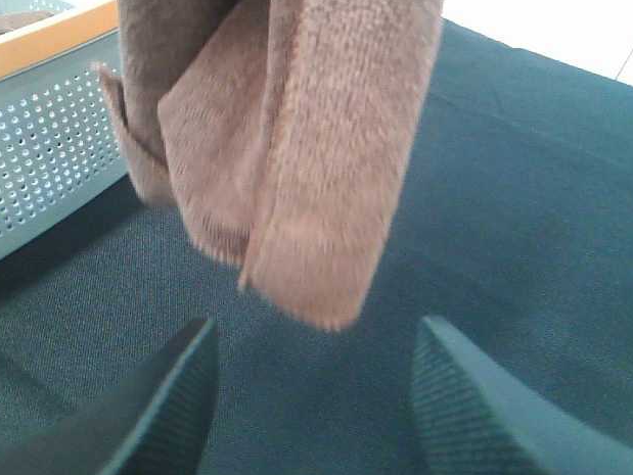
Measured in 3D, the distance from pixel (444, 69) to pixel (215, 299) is 60.9 cm.
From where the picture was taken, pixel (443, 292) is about 50.3 cm away.
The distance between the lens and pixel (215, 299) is 46.1 cm.
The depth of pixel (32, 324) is 42.1 cm.
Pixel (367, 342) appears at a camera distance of 44.8 cm.
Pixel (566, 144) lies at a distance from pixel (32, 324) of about 69.5 cm.
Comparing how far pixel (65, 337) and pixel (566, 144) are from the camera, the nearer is pixel (65, 337).
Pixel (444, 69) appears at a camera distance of 86.2 cm.
